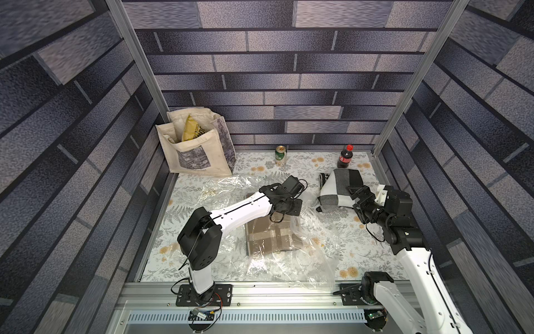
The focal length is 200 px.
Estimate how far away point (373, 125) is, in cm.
114.4
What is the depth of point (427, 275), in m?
0.458
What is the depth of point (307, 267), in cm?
82.2
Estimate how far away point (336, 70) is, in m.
0.911
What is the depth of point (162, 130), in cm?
94.3
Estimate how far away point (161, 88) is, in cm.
95.4
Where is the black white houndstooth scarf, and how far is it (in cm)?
(323, 176), 105.3 cm
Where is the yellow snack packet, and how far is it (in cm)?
(192, 130), 99.7 cm
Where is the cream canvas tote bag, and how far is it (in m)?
(199, 142), 0.901 m
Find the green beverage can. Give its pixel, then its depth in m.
(281, 153), 1.076 m
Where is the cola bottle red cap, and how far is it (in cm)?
(346, 154), 106.8 cm
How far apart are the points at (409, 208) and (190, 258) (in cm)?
58.1
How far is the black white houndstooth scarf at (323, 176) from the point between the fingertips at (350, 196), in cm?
28.7
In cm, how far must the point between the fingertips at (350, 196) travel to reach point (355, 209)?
5.6
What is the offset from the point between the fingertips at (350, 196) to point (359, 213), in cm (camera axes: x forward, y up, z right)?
-7.6, -4.9, 0.4
